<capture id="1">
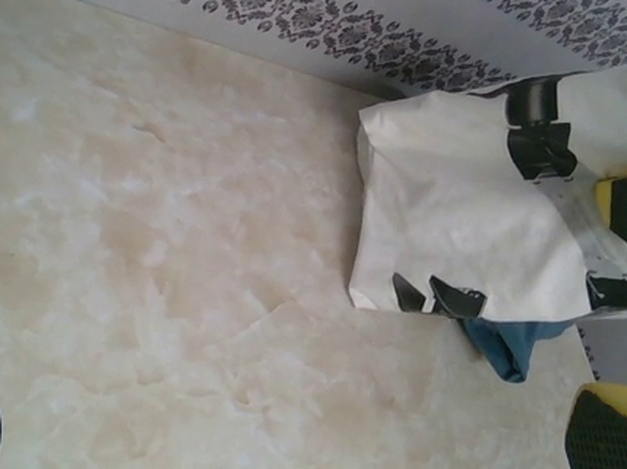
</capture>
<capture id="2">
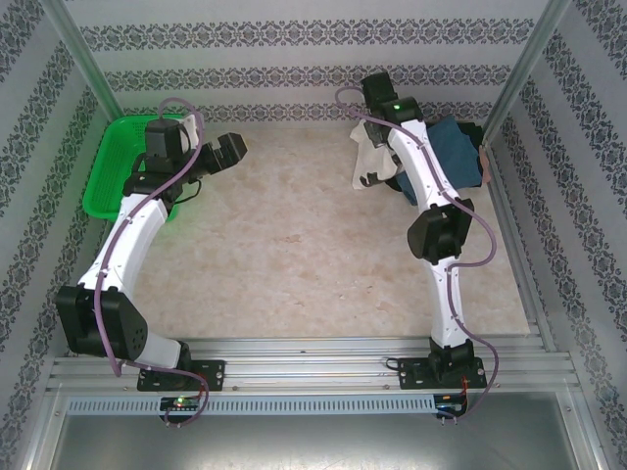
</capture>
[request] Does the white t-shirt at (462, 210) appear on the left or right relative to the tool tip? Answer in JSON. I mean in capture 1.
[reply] {"value": "right"}
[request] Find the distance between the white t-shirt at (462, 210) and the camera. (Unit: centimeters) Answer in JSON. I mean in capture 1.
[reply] {"value_cm": 48.3}
